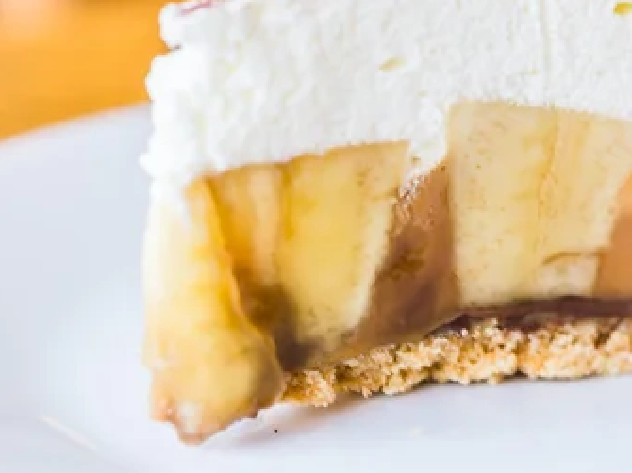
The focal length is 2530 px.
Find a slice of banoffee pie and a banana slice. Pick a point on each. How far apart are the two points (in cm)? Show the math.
Slice of banoffee pie: pixel (565, 136), depth ≈ 32.0 cm
Banana slice: pixel (200, 323), depth ≈ 29.8 cm
Gap across the image ≈ 4.9 cm
Depth gap = 32.0 - 29.8 = 2.2 cm
Total distance = sqrt(gap across the image^2 + depth gap^2) = sqrt(4.9^2 + 2.2^2) = 5.4 cm
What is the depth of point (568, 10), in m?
0.315
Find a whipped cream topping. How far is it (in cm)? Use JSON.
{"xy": [542, 0], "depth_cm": 31.3}
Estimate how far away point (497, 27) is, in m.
0.312
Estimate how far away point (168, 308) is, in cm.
29.8
